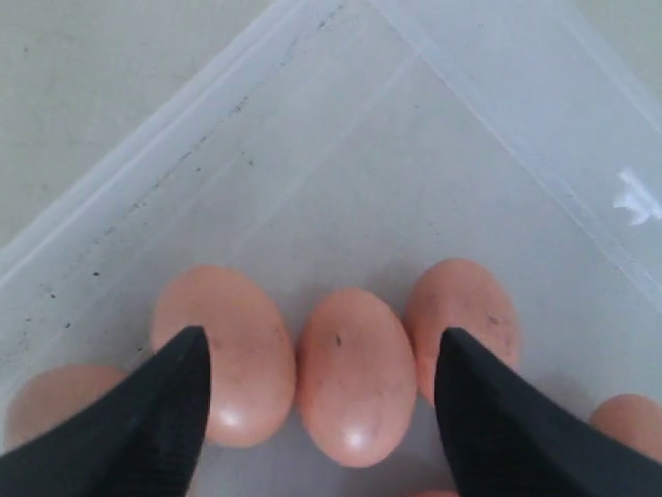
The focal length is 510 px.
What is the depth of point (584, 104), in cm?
26.5
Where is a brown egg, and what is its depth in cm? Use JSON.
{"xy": [357, 373], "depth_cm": 16.3}
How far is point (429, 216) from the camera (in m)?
0.23
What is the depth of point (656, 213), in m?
0.23
